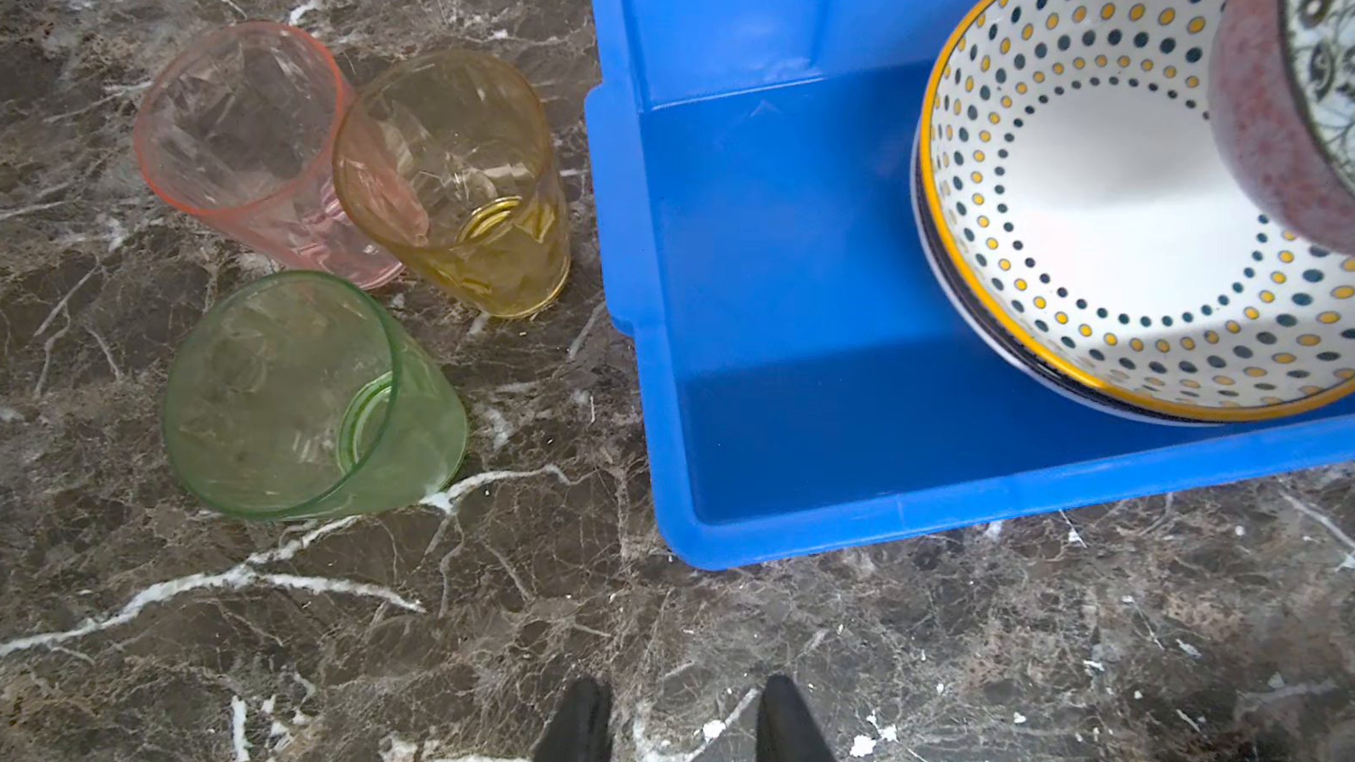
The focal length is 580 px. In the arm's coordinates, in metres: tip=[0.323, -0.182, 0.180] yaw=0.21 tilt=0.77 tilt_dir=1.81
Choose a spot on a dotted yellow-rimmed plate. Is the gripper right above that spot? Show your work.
Dotted yellow-rimmed plate: pixel (1108, 243)
Going straight down, the gripper lands at: (684, 632)
Error right in the image ≈ 0.192 m
Error up in the image ≈ 0.153 m
Image right, in the arm's axes = (cos(yaw), sin(yaw)) = (cos(0.21), sin(0.21)) = (0.978, 0.208)
Image up, in the arm's axes = (-sin(yaw), cos(yaw)) = (-0.208, 0.978)
Move = error right × image right + error up × image up = 0.192 × (0.978, 0.208) + 0.153 × (-0.208, 0.978) = (0.156, 0.190) m
New position = tip + move = (0.323, -0.182) + (0.156, 0.190) = (0.479, 0.008) m
Distance to move = √(0.156² + 0.190²) = 0.246 m
Lined up (within 0.02 m)? 0.246 ≥ 0.02, so no
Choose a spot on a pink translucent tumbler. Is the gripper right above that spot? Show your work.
Pink translucent tumbler: pixel (256, 79)
Going straight down, the gripper lands at: (684, 632)
Error right in the image ≈ -0.174 m
Error up in the image ≈ 0.207 m
Image right, in the arm's axes = (cos(yaw), sin(yaw)) = (cos(0.21), sin(0.21)) = (0.978, 0.208)
Image up, in the arm's axes = (-sin(yaw), cos(yaw)) = (-0.208, 0.978)
Move = error right × image right + error up × image up = -0.174 × (0.978, 0.208) + 0.207 × (-0.208, 0.978) = (-0.213, 0.166) m
New position = tip + move = (0.323, -0.182) + (-0.213, 0.166) = (0.110, -0.016) m
Distance to move = √((-0.213)² + 0.166²) = 0.270 m
Lined up (within 0.02 m)? 0.270 ≥ 0.02, so no
